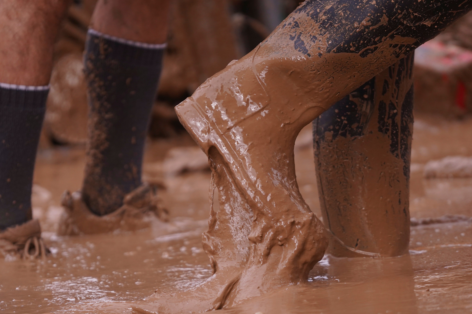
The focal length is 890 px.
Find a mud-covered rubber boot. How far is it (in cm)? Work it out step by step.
Location: (367, 164)
Edge pixels: (358, 254), (382, 71)
Span in pixels = sqrt((382 - 358)^2 + (254 - 71)^2) = 185 px
Physical span: about 21.6 cm
Depth = focal length * physical span / span in pixels = 890 * 21.6 / 185 = 103.9 cm
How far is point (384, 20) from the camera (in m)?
0.913
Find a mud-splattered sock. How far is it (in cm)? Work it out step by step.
Location: (117, 116)
Edge pixels: (106, 213), (124, 40)
Span in pixels = sqrt((124 - 106)^2 + (213 - 40)^2) = 174 px
Physical span: about 26.3 cm
Depth = focal length * physical span / span in pixels = 890 * 26.3 / 174 = 134.5 cm
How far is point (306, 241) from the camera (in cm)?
93.0
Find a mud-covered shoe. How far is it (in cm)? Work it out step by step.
Location: (115, 220)
Edge pixels: (59, 220), (164, 208)
Span in pixels = sqrt((164 - 59)^2 + (220 - 208)^2) = 106 px
Physical span: about 16.2 cm
Depth = focal length * physical span / span in pixels = 890 * 16.2 / 106 = 136.0 cm
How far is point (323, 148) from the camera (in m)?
1.053
